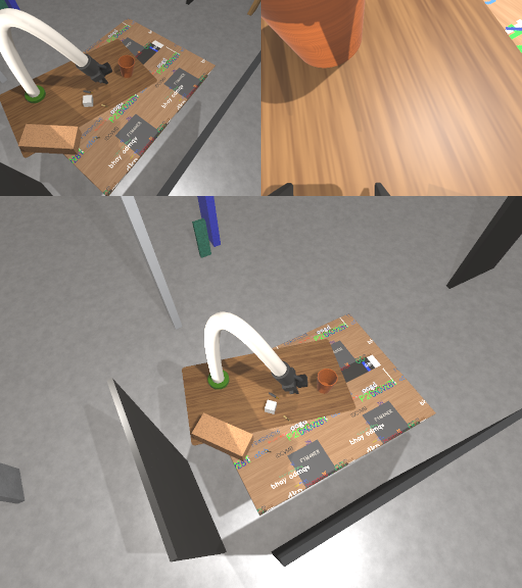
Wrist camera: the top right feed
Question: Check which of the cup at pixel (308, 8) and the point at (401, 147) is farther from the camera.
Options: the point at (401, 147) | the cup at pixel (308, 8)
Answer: the point at (401, 147)

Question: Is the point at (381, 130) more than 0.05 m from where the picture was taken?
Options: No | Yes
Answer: Yes

